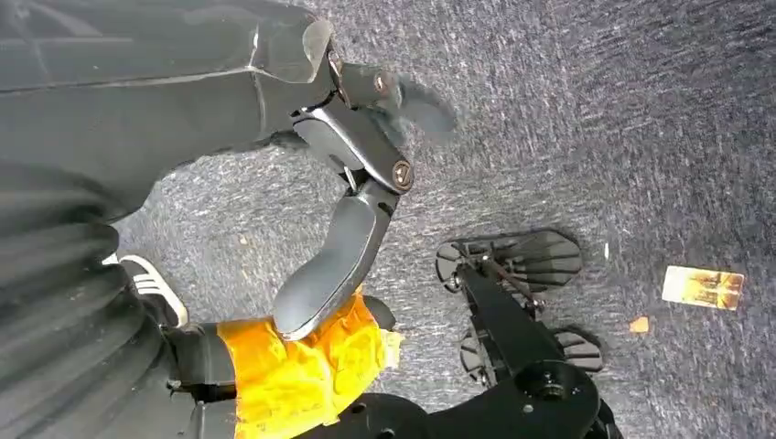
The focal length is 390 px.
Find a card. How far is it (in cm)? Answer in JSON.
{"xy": [701, 288], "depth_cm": 53.5}
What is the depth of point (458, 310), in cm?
71.3
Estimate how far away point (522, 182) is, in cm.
60.6
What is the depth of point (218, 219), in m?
0.948
